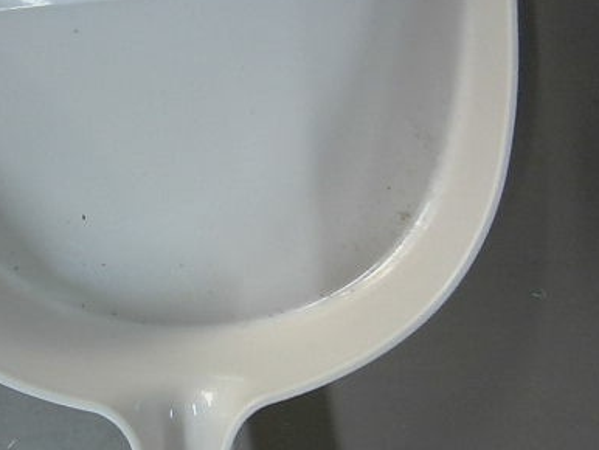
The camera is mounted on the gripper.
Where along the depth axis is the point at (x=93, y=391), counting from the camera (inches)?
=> That's 8.3 in.
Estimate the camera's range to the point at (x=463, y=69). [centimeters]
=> Its depth is about 26.9 cm.
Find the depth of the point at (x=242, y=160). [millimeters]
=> 270 mm from the camera.
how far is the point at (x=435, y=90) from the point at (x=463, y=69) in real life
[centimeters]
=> Approximately 1.2 cm.
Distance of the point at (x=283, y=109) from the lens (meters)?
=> The depth is 0.270 m.
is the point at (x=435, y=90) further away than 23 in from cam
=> No.
